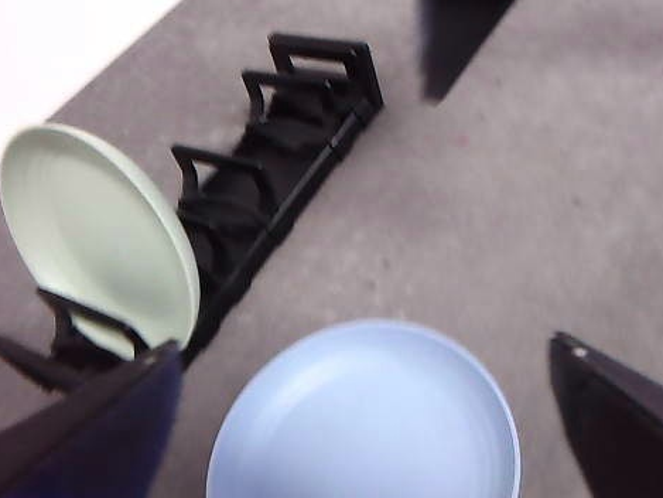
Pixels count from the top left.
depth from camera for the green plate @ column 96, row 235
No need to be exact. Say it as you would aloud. fifty-one centimetres
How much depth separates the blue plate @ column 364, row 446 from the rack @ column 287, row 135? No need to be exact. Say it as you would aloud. twenty-one centimetres
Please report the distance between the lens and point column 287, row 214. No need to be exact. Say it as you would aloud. fifty-eight centimetres
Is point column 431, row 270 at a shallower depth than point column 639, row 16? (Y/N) Y
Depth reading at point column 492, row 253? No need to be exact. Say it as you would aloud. fifty-one centimetres
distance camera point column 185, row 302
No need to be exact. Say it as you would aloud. forty-seven centimetres
